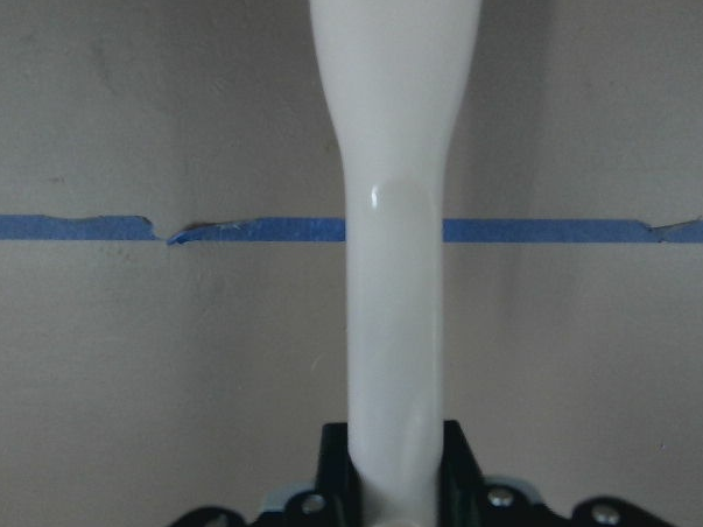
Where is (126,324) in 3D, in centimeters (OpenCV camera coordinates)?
(-9.2, 2.5, 22.0)

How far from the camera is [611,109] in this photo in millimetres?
189

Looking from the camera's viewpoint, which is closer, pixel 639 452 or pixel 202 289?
pixel 202 289

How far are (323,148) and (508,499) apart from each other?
4.98 inches

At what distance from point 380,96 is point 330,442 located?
8.9 cm

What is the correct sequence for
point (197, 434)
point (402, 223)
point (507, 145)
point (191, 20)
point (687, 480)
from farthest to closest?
point (687, 480) > point (197, 434) > point (507, 145) > point (191, 20) > point (402, 223)

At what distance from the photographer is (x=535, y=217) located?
0.678 ft

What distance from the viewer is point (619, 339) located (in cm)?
23.5

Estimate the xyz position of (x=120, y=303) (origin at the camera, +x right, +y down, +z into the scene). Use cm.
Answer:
(-9.2, 1.6, 21.6)

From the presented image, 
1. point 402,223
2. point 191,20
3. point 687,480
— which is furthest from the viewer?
point 687,480

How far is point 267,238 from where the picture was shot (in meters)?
0.206

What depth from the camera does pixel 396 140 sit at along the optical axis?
127mm

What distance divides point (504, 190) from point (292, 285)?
3.50 inches

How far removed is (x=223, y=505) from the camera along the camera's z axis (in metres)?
0.270

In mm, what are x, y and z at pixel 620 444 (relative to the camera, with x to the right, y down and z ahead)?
(131, 88, 264)

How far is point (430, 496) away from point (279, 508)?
0.041m

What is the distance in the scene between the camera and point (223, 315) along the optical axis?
0.220 metres

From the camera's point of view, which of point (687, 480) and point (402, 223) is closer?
point (402, 223)

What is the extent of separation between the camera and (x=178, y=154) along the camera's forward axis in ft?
0.622

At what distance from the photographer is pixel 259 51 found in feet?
0.576

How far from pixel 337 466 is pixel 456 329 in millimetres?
110

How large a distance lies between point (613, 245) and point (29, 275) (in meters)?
0.228
